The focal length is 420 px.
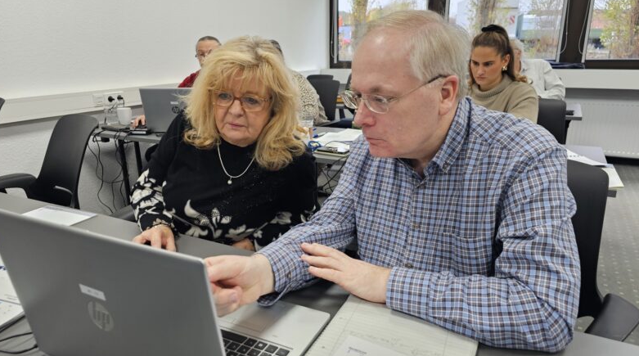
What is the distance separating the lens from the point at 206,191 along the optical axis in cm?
134

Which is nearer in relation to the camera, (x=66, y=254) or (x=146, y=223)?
(x=66, y=254)

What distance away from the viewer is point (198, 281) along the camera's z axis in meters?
0.46

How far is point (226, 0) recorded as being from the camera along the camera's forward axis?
13.2 ft

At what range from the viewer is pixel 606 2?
4.20 m

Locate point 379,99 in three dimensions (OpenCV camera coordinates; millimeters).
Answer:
(126, -166, 882)

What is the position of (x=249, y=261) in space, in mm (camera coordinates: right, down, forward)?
(-142, 168, 838)

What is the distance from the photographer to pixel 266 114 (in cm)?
134

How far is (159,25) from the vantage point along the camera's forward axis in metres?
3.38

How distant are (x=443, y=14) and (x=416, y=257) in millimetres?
556

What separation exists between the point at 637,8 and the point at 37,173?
5.39 m

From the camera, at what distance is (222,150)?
4.47 ft

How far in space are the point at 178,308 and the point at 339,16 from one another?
5605mm

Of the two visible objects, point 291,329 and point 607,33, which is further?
point 607,33

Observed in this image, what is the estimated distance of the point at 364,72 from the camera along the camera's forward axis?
2.89 feet

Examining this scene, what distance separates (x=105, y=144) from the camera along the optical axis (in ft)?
10.6

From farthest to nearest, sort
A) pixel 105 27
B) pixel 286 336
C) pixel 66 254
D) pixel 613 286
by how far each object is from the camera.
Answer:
pixel 105 27, pixel 613 286, pixel 286 336, pixel 66 254

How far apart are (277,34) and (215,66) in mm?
3774

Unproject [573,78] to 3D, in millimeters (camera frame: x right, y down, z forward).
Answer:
(2630, -1023, 4315)

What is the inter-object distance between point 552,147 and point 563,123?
6.27 ft

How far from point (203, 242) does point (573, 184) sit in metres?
0.95

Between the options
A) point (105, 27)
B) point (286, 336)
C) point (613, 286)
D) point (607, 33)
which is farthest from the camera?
point (607, 33)

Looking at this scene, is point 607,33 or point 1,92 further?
point 607,33
